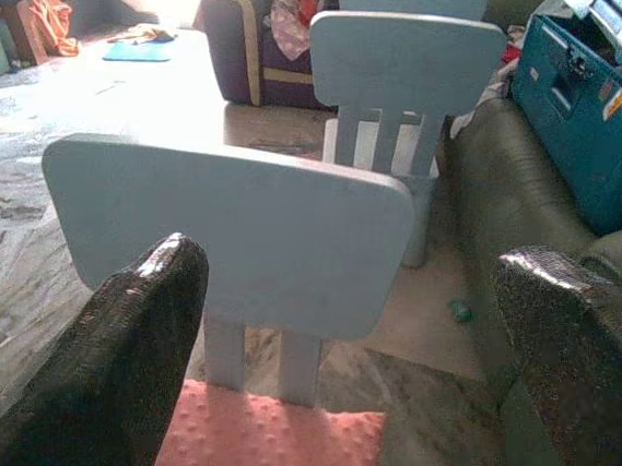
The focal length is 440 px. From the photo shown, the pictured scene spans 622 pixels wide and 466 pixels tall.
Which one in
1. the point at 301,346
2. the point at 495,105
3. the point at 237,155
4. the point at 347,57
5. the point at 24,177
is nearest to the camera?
the point at 237,155

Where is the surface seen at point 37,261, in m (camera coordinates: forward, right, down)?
(1.209, -0.747, 0.077)

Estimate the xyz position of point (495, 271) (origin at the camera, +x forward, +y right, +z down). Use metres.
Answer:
(0.102, 0.043, 0.009)

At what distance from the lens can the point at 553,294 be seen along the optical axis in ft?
0.256

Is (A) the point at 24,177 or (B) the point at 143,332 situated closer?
(B) the point at 143,332

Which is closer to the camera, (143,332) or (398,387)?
(143,332)

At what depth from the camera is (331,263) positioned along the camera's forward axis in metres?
0.443

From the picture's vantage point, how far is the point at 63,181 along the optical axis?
0.450 metres

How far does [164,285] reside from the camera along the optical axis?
3.03 inches

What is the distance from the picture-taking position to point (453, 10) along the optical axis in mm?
1129

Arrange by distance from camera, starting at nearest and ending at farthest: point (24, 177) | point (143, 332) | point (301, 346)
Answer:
point (143, 332)
point (301, 346)
point (24, 177)

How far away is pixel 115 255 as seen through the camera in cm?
48.3

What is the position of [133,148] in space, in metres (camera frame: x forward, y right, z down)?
(0.425, -0.170, -0.081)

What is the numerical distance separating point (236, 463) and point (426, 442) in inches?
21.67

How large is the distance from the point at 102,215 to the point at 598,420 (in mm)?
474

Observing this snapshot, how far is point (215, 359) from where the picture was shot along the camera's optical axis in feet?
1.773

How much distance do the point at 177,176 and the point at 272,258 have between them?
0.123 m

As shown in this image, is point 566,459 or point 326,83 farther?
point 326,83

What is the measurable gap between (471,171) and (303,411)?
719 millimetres

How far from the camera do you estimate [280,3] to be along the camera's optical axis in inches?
70.93

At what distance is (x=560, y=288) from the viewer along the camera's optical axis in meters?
0.076

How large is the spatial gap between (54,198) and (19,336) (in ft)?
2.448

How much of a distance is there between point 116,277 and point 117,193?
0.406 metres
